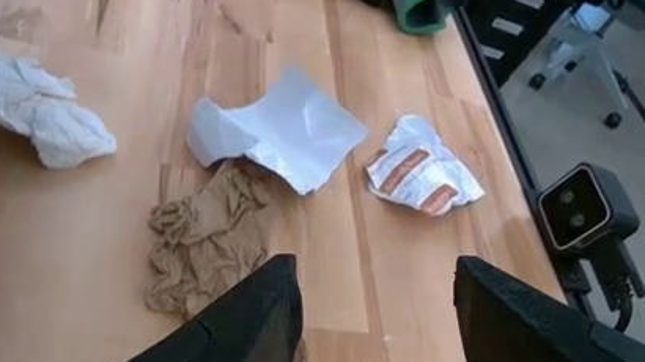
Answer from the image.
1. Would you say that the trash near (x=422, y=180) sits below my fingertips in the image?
No.
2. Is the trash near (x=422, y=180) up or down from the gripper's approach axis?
You'd move down.
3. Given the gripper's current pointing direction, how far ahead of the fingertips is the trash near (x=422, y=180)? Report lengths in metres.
0.194 m from the fingertips.
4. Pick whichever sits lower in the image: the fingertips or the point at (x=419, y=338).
In the image, the point at (x=419, y=338) appears lower than the fingertips.
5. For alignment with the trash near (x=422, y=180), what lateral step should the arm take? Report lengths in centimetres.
That's 4.2 cm right.
